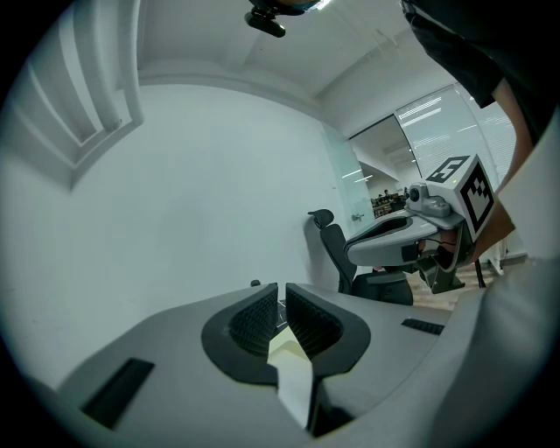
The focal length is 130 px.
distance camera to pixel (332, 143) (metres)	1.76
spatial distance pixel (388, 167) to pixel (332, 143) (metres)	4.15
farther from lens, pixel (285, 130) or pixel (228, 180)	pixel (285, 130)
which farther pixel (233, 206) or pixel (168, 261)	pixel (233, 206)
